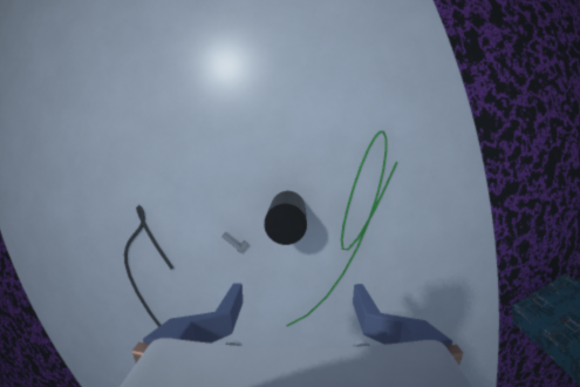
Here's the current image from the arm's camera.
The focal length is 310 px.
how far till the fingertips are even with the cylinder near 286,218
0.176 metres
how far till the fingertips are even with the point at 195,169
0.256 metres
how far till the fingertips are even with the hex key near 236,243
0.249 metres
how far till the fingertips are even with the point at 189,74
0.253 metres
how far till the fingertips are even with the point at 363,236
0.258 metres
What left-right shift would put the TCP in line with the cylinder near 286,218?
0.012 metres to the left
